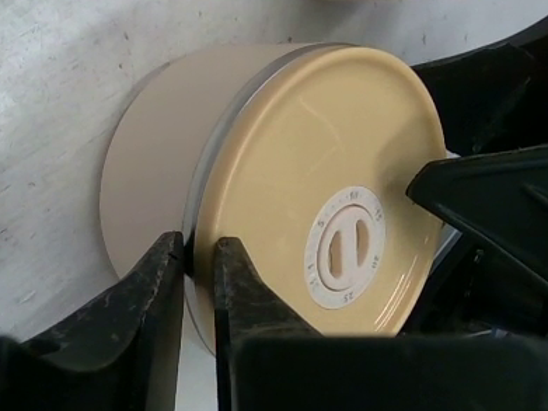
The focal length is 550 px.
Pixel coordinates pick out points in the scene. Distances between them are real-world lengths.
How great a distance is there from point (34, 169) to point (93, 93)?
0.033m

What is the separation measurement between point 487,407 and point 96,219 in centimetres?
18.0

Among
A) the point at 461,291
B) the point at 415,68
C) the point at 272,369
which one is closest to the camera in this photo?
the point at 272,369

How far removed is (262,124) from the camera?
148 millimetres

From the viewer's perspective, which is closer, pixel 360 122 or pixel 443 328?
pixel 360 122

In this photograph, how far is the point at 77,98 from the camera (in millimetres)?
181

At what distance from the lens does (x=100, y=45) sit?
0.183m

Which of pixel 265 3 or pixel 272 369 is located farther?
pixel 265 3

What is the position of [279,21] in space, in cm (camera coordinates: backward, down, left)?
(-24.2, -8.1, -0.2)

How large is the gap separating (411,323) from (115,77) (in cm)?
27.1

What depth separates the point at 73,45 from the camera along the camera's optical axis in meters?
0.176

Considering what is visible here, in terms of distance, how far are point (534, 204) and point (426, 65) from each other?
0.098 m

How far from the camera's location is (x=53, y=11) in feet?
0.553

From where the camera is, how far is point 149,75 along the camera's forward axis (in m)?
0.199

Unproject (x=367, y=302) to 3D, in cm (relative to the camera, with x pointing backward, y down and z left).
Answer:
(-20.4, 3.5, -3.3)

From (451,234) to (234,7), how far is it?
265mm

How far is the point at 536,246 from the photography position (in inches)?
7.71

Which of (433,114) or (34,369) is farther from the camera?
(433,114)

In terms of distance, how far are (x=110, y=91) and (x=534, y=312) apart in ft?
1.045

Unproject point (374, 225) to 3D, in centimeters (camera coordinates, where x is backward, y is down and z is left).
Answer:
(-19.9, 0.7, -3.5)

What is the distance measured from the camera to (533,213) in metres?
0.190

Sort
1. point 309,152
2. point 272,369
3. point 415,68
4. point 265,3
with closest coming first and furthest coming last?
point 272,369
point 309,152
point 265,3
point 415,68

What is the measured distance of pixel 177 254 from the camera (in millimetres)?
129
